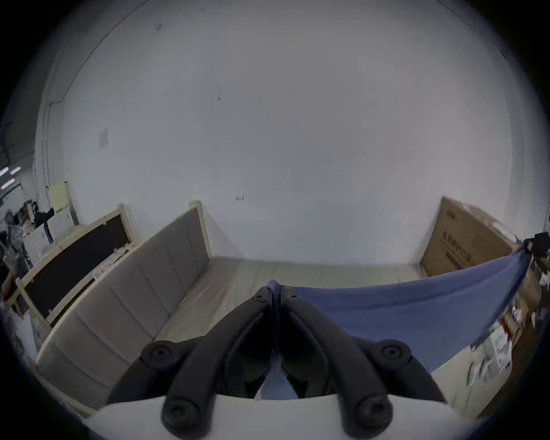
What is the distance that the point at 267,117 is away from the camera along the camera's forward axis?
26.16 inches

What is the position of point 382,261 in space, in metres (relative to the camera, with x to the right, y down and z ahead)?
(0.702, 0.266, 0.895)

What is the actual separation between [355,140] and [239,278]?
36.60 inches

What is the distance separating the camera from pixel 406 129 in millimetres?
564

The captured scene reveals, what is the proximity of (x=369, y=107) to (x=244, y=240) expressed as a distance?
3.253 feet

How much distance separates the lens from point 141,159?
82.2 centimetres

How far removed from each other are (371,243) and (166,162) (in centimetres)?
133.4

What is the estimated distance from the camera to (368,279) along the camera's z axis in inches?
31.29

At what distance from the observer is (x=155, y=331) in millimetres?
466

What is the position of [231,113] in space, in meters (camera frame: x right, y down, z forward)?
(-0.214, -0.528, 0.669)

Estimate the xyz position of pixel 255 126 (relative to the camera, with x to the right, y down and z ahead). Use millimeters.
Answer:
(-94, -448, 690)

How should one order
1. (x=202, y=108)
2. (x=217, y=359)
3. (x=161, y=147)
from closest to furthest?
(x=217, y=359), (x=202, y=108), (x=161, y=147)

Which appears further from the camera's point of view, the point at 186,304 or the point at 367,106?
the point at 186,304

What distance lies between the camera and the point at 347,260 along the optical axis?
925mm

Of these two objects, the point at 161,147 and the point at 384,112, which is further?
the point at 161,147

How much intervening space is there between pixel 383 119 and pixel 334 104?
260mm

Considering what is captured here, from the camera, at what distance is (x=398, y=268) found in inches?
32.86

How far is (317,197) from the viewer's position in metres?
0.798

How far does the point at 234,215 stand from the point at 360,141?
0.766 m

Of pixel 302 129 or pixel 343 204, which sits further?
pixel 343 204

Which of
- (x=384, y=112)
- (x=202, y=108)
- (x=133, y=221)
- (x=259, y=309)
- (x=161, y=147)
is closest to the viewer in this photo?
(x=259, y=309)

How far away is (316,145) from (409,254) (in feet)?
3.092

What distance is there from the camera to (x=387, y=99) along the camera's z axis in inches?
20.53
